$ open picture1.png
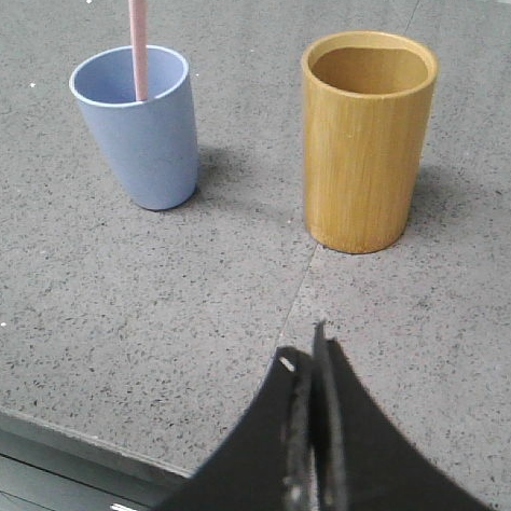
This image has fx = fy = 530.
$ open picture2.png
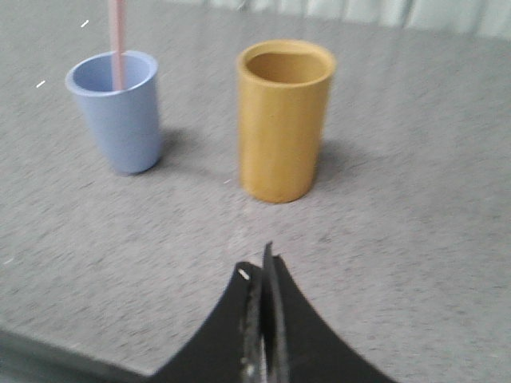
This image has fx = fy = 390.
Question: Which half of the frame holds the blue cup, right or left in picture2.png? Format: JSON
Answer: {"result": "left"}

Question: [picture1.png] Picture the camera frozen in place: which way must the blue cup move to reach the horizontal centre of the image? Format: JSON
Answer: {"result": "right"}

